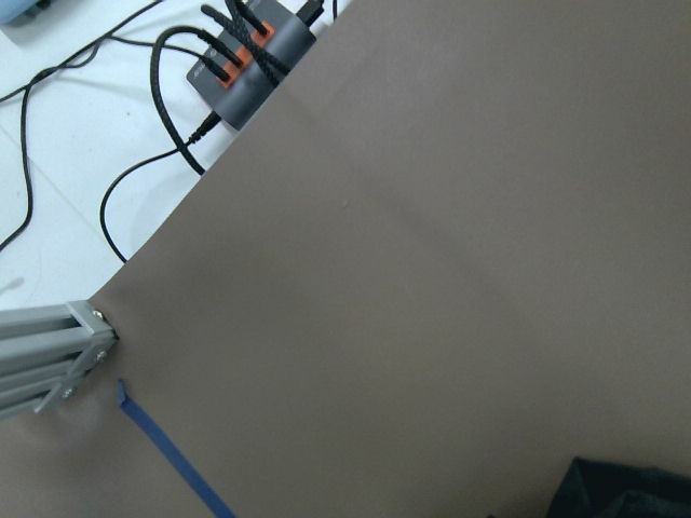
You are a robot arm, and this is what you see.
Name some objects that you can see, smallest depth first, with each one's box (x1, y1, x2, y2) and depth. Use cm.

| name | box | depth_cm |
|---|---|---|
| dark green cloth | [547, 459, 691, 518] | 25.3 |
| blue tape strip | [118, 380, 235, 518] | 31.2 |

